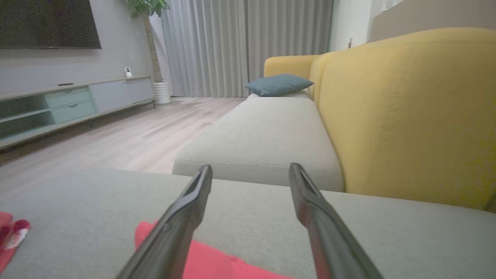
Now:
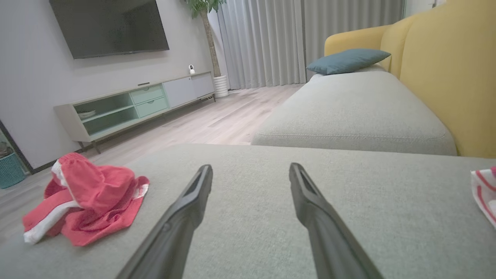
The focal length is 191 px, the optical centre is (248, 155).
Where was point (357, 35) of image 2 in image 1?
[291, 60]
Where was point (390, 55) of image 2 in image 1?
[313, 84]
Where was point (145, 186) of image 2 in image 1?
[24, 231]
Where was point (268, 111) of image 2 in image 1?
[209, 124]
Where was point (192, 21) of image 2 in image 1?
[131, 22]
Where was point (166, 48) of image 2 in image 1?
[98, 47]
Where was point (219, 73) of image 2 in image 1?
[161, 79]
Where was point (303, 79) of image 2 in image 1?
[247, 94]
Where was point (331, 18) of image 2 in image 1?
[272, 41]
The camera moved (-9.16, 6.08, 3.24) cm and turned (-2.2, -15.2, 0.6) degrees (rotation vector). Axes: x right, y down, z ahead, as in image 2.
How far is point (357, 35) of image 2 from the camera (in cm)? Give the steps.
Match in image 1: (291, 60)
Lens distortion: small
Corrected for the turn = (291, 60) rotated by (2.2, 15.2, -0.6) degrees = (350, 39)
Shift in x = 350 - 357 = -7 px, too small to triangulate
Depth by eye ≈ 222.3 cm
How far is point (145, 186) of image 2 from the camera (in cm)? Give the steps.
Match in image 1: (24, 231)
Lens distortion: too large to triangulate
Depth by eye ≈ 36.1 cm
